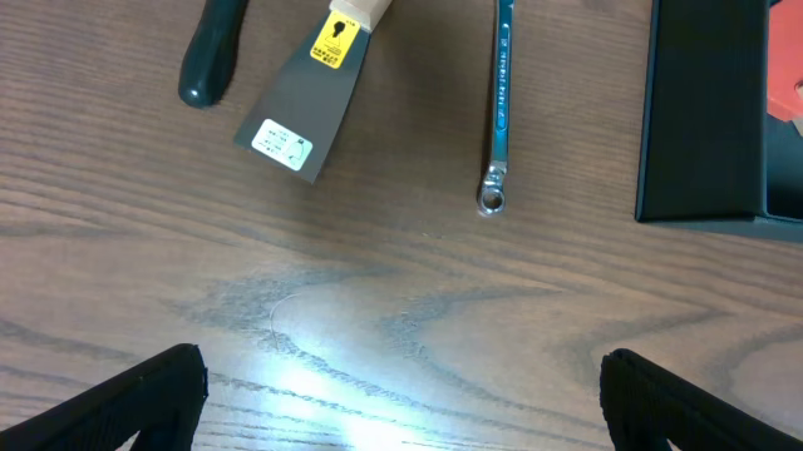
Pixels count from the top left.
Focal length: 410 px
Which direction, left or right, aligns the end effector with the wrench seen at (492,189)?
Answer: Right
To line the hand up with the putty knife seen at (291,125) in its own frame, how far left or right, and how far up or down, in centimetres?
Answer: Left 6.3cm, then up 2.2cm
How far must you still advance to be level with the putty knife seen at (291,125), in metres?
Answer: 0.158m
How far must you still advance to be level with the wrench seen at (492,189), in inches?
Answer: 6.0in
